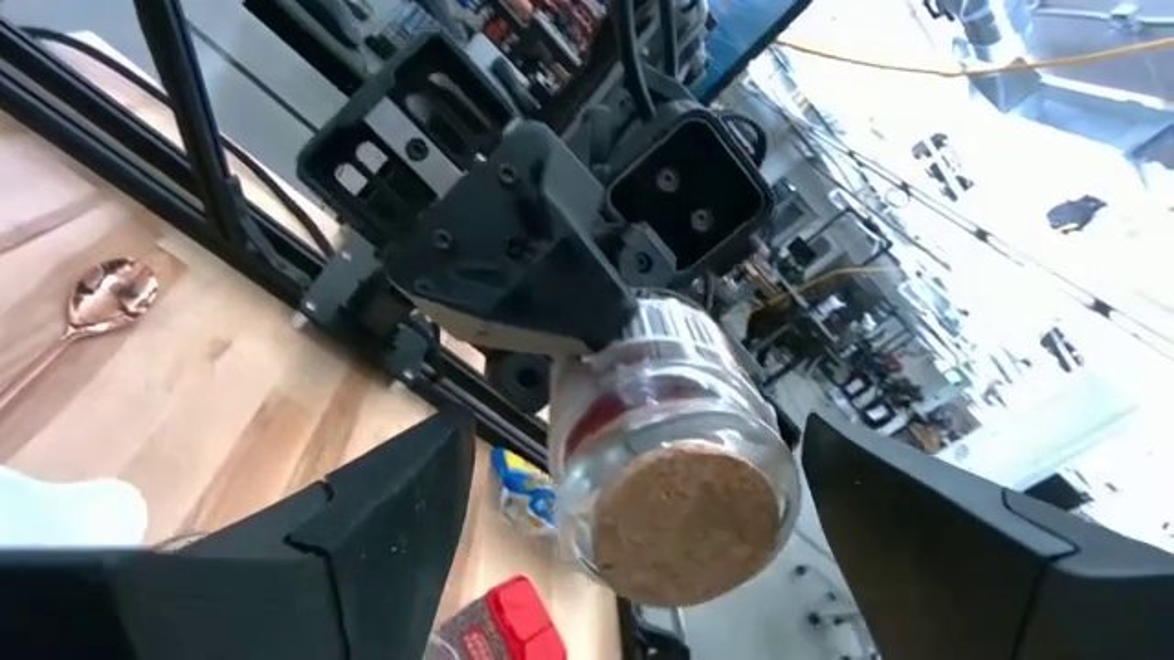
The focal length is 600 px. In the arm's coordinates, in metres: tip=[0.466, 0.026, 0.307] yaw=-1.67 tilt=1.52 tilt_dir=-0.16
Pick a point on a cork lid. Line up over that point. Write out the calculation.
Cork lid: at (696, 519)
Going straight down, the gripper lands at: (644, 434)
Gap right in the image ≈ 0.005 m
Gap up in the image ≈ -0.021 m
Image right, in the arm's axes = (cos(yaw), sin(yaw)) = (cos(-1.67), sin(-1.67)) = (-0.099, -0.995)
Image up, in the arm's axes = (-sin(yaw), cos(yaw)) = (0.995, -0.099)
Move = gap right × image right + gap up × image up = 0.005 × (-0.099, -0.995) + (-0.021) × (0.995, -0.099) = (-0.021, -0.003) m
Goal = tip + move = (0.466, 0.026) + (-0.021, -0.003) = (0.445, 0.023) m
Length of the move = √((-0.021)² + (-0.003)²) = 0.021 m
Lined up to begin with (within 0.02 m)? 0.021 ≥ 0.02, so no
